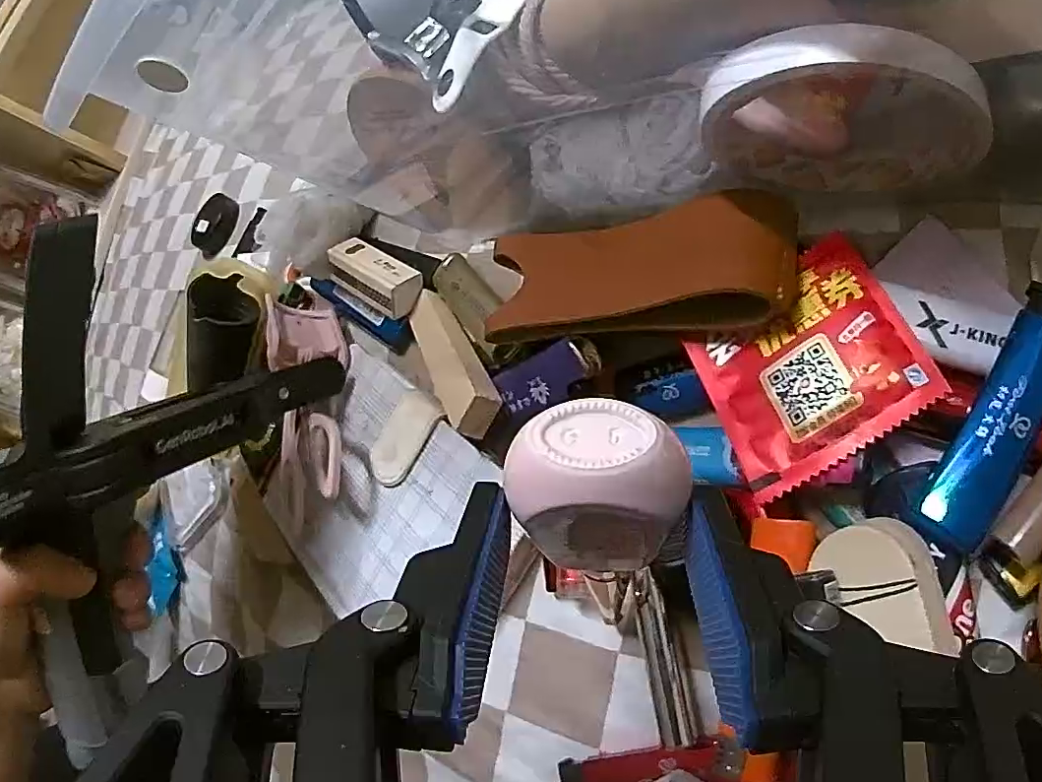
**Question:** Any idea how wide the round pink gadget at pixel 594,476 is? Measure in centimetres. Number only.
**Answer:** 3.4

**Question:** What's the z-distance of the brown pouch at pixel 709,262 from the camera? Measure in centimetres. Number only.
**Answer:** 17.9

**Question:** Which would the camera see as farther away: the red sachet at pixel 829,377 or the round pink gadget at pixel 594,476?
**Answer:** red sachet

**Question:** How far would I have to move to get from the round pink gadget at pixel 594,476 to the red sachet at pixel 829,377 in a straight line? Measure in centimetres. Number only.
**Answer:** 8.9

